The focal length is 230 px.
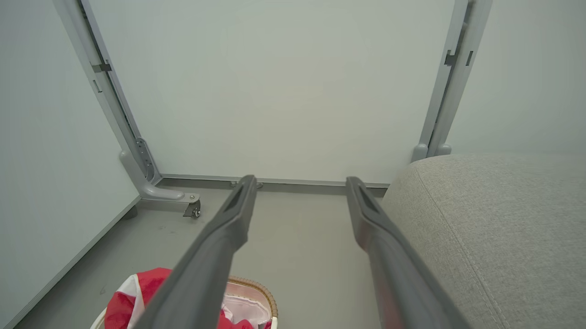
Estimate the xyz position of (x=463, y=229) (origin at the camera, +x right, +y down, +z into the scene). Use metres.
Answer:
(0.222, 0.085, 0.286)

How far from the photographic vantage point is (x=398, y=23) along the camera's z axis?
0.536m

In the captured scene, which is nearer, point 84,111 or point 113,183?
point 84,111

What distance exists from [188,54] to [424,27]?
2.055 feet

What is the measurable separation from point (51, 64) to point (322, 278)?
838mm

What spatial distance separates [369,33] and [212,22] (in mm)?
409

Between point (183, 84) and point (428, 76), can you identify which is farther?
point (183, 84)

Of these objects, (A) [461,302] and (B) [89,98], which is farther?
(B) [89,98]

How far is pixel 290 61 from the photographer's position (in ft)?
2.016

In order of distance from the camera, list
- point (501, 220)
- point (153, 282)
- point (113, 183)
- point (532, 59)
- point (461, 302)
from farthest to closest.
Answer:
point (113, 183)
point (532, 59)
point (153, 282)
point (501, 220)
point (461, 302)

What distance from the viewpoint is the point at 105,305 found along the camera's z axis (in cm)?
54.1

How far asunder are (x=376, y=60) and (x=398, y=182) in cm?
33.9

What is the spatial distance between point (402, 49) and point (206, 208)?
0.800 m

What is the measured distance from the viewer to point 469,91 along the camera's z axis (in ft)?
1.935

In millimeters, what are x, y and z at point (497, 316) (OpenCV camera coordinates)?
(199, 148, 206)

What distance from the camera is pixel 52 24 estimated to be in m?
0.481

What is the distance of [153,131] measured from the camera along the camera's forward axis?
792 millimetres

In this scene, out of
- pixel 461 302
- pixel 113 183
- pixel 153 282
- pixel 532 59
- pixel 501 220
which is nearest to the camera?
pixel 461 302

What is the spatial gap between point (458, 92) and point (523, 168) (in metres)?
0.327

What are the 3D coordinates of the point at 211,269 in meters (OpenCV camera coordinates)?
(-0.024, 0.032, 0.067)

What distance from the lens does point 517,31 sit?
0.503m

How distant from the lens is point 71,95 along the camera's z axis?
539 mm

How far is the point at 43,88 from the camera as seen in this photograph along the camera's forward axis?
47.8 cm
